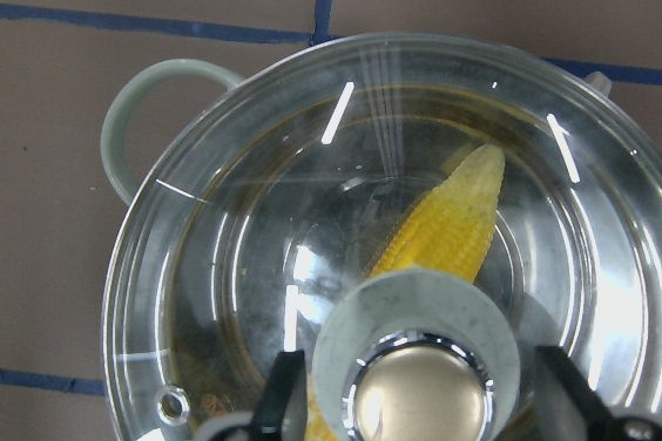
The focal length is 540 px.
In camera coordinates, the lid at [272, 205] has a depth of 11 inches.
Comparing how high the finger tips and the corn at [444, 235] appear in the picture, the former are lower.
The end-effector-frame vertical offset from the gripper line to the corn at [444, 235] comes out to 1 inch up.
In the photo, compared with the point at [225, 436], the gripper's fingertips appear higher.
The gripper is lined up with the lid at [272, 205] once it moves 3 inches left and 1 inch up.
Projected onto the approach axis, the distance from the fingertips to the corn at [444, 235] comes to 4 inches.
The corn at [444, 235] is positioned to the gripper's right.
